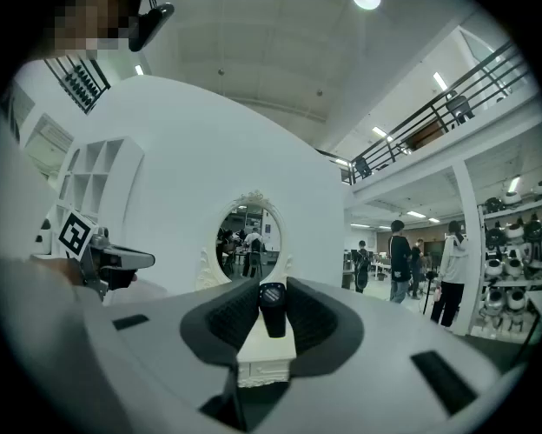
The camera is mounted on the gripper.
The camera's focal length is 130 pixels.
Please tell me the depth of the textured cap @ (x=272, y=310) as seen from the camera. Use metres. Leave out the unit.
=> 0.10
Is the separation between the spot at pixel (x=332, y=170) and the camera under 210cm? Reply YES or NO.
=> YES
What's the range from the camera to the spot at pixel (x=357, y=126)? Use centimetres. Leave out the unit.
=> 343
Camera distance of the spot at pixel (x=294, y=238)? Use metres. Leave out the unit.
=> 0.95
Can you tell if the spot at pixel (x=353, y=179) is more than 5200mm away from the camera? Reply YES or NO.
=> NO
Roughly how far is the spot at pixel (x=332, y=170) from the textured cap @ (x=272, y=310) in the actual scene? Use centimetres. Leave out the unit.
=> 136
